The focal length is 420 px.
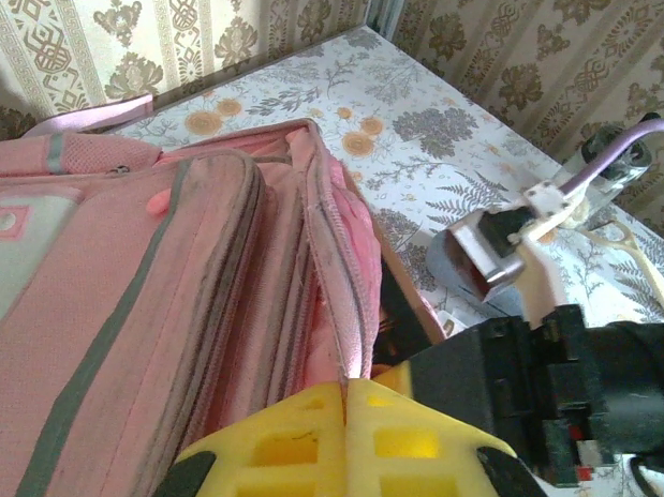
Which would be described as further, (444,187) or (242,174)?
(444,187)

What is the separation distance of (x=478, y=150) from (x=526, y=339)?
416 millimetres

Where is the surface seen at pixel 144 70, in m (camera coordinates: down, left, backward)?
(-0.195, 0.205, -0.456)

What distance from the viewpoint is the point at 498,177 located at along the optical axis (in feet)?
1.725

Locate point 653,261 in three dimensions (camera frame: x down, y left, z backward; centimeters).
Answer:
(1.6, -39.2, -49.8)

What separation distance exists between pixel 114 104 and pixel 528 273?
0.449 m

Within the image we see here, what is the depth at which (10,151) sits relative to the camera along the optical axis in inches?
12.94

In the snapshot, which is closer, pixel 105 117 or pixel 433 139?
pixel 105 117

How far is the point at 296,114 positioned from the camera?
1.698 ft

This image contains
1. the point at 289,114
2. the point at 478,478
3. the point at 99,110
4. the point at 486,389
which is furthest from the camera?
the point at 289,114

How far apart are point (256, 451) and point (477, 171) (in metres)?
0.512

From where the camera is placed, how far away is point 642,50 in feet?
1.590

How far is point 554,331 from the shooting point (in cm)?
16.8

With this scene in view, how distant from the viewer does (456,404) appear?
174mm

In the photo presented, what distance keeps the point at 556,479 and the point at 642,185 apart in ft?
1.842

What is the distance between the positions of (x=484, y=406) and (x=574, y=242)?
15.66 inches

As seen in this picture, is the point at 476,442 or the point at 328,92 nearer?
the point at 476,442

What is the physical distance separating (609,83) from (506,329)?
19.84 inches

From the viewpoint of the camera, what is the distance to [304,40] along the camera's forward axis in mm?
617

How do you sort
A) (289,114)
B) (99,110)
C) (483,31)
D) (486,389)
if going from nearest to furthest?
1. (486,389)
2. (99,110)
3. (289,114)
4. (483,31)

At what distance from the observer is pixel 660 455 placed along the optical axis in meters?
0.174

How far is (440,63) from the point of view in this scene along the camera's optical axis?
0.683 m

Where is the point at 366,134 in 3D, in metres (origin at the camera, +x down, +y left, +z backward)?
(-0.142, -0.043, -0.521)
